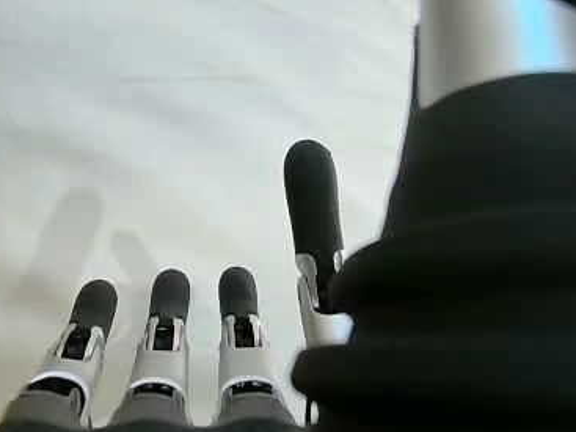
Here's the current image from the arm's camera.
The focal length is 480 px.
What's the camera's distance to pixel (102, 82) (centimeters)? 23.5
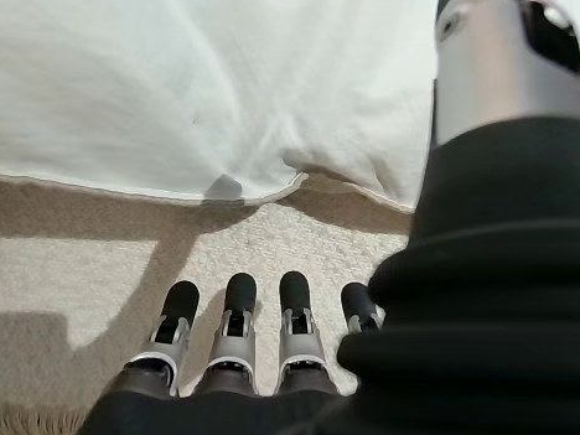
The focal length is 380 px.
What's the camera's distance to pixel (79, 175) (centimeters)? 15.1
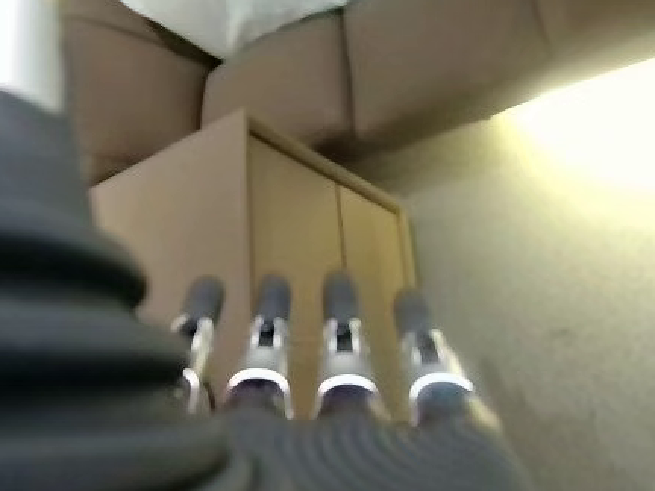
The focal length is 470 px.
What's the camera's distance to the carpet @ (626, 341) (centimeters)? 54.3
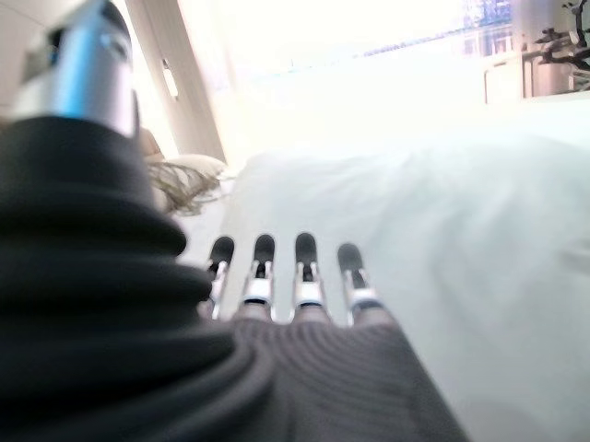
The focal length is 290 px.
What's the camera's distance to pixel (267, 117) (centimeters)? 310.7
